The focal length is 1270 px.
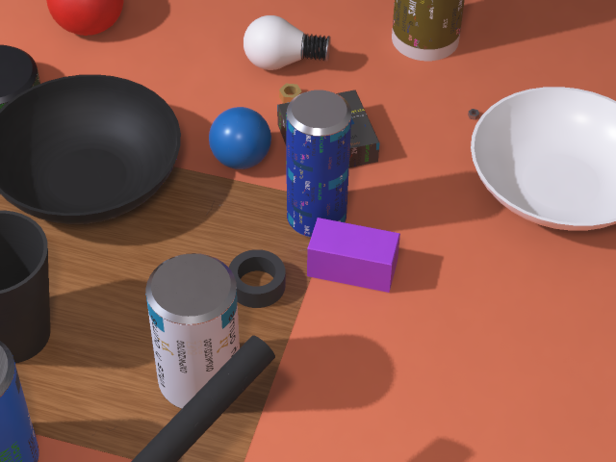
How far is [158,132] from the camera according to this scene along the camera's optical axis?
116.5 cm

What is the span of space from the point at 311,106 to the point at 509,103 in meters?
0.236

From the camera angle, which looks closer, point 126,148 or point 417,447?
point 417,447

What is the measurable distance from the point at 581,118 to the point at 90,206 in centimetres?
46.0

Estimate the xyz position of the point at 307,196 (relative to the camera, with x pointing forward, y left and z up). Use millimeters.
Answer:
(1074, 0, 29)

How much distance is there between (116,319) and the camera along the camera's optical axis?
105.7cm

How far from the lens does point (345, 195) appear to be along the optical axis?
43.01 inches

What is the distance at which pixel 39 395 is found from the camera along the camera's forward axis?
39.66 inches

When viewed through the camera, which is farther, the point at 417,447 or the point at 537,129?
the point at 537,129

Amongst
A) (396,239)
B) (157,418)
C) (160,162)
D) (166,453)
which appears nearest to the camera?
(166,453)

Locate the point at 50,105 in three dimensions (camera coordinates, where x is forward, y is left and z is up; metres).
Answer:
(1.180, 0.239, 0.116)

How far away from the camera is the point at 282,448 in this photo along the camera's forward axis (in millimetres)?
979

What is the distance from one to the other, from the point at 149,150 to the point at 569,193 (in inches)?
15.10

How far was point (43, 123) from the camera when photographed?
1179 mm

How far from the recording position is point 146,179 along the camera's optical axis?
1.147m

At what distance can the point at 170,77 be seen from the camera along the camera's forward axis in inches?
49.28

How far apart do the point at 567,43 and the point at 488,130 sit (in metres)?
0.186
